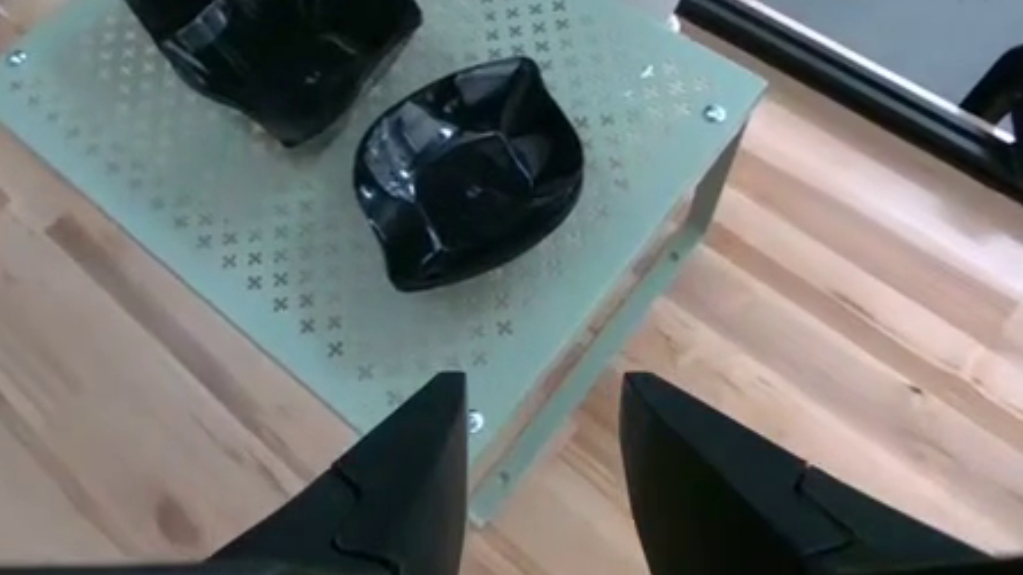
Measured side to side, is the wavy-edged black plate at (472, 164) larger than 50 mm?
Yep.
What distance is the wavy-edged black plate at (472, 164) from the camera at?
0.297 m.
